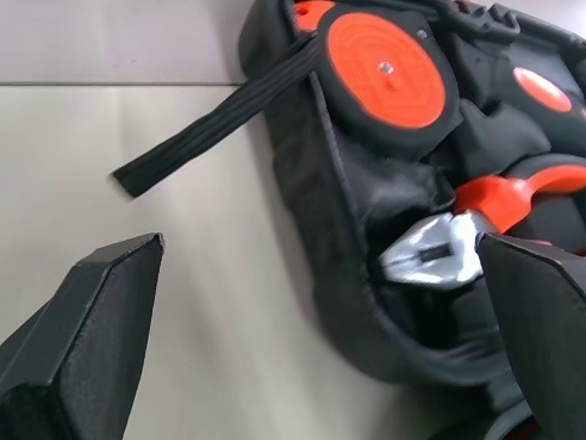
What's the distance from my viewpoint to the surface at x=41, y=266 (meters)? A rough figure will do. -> 0.10
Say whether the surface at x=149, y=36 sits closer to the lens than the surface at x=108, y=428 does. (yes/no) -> no
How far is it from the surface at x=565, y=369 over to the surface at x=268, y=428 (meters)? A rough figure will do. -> 0.07
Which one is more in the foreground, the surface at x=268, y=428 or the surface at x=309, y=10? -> surface at x=268, y=428
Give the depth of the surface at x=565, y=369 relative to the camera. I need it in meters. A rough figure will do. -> 0.07
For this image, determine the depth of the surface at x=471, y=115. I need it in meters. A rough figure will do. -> 0.18
